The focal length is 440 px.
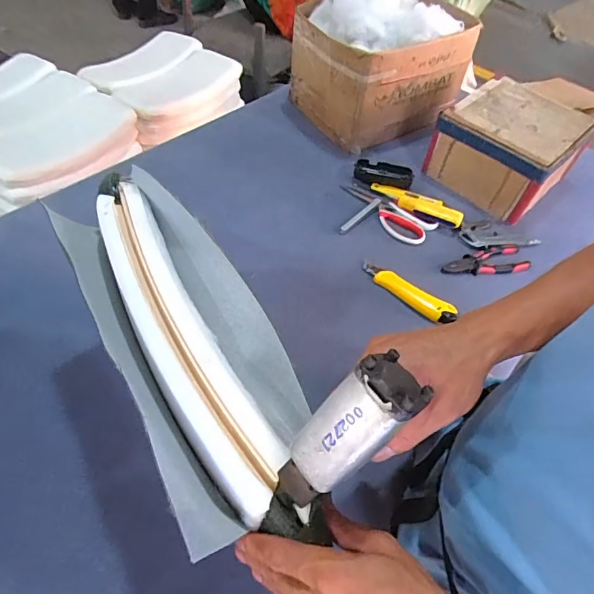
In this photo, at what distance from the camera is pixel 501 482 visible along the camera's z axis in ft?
1.011

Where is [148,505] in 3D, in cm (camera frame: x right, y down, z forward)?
(-15.9, 22.3, 46.8)

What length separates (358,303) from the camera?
67.1cm

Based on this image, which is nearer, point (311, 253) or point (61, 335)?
point (61, 335)

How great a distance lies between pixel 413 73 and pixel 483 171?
0.228 m

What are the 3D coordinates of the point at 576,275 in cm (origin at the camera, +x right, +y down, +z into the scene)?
(21.8, -1.7, 34.0)

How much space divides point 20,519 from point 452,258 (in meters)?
0.682

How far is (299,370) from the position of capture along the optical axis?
589mm

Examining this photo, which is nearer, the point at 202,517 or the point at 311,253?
the point at 202,517

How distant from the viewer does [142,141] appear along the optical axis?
4.861ft

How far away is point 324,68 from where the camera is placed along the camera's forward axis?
84.6 cm

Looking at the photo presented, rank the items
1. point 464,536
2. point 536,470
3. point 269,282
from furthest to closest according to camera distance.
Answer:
point 269,282, point 464,536, point 536,470

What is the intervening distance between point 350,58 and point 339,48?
3.0 centimetres

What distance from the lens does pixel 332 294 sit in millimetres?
680

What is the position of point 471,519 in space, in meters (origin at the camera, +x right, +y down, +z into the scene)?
(0.131, 0.167, 0.328)

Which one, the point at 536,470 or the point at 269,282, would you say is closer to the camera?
the point at 536,470

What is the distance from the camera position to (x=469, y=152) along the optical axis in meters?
0.774

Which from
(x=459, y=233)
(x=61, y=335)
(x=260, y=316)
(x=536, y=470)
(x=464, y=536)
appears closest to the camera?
(x=536, y=470)

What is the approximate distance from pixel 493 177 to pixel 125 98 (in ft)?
4.143

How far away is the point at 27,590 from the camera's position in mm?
421

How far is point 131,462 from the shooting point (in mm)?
485

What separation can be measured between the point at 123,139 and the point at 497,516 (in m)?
1.479

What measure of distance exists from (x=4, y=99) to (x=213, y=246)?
1.356 metres
